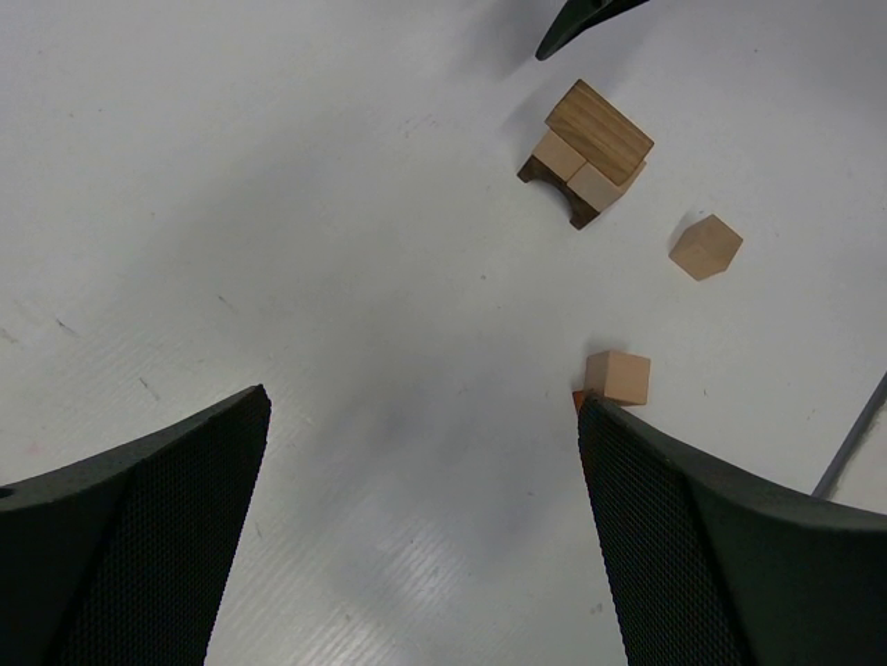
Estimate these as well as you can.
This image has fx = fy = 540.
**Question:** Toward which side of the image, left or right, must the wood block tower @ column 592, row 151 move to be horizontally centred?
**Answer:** Left.

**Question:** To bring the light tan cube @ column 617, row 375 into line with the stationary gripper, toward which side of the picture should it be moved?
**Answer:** Left.

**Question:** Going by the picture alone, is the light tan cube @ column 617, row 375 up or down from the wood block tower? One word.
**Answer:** Down.

